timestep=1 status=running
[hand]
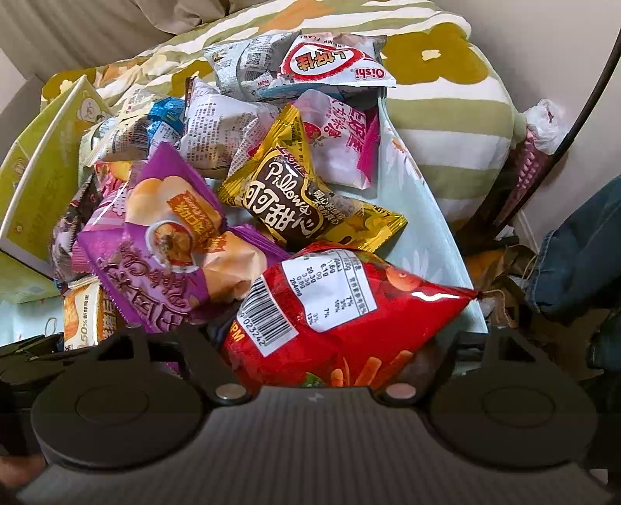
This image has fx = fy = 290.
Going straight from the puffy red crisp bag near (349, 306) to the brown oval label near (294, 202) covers 0.086 metres.
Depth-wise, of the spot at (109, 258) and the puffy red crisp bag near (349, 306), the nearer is the puffy red crisp bag near (349, 306).
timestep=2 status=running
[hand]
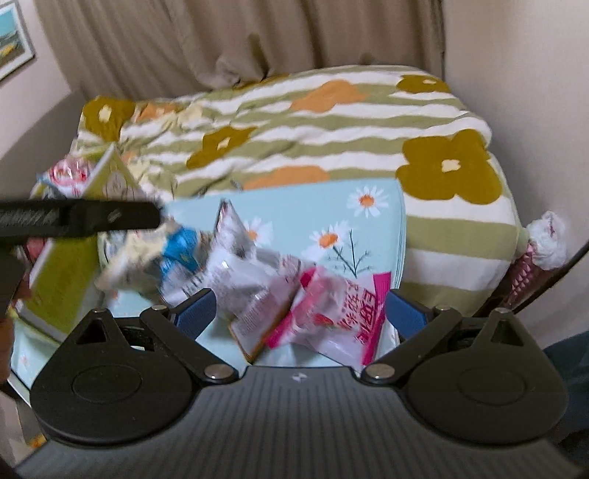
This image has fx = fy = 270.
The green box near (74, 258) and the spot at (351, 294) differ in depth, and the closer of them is the spot at (351, 294).
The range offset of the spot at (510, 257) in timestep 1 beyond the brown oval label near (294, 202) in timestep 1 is 0.432 metres.
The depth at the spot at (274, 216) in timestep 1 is 0.165 metres.
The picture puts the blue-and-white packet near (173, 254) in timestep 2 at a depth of 0.243 metres.
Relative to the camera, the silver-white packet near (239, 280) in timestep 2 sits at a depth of 0.192 metres.
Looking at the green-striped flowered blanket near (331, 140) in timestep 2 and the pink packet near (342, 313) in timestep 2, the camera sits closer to the pink packet.
